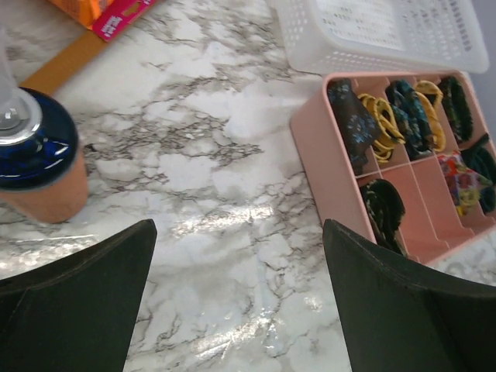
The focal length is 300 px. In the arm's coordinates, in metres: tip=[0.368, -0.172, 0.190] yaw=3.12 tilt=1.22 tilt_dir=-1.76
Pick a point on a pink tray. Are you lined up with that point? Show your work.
Pink tray: at (432, 232)
Going straight down, the gripper lands at: (168, 256)
Gap right in the image ≈ 0.306 m
Gap up in the image ≈ 0.035 m
Image right, in the arm's axes = (cos(yaw), sin(yaw)) = (cos(3.12), sin(3.12)) = (-1.000, 0.022)
Image up, in the arm's axes = (-sin(yaw), cos(yaw)) = (-0.022, -1.000)
Move = gap right * image right + gap up * image up = 0.306 * (-1.000, 0.022) + 0.035 * (-0.022, -1.000) = (-0.307, -0.028) m
Target = tip + move = (0.368, -0.172) + (-0.307, -0.028) = (0.061, -0.200) m
Distance to move = sqrt((-0.307)^2 + (-0.028)^2) = 0.308 m
Lined up (within 0.02 m)? 0.308 >= 0.02, so no
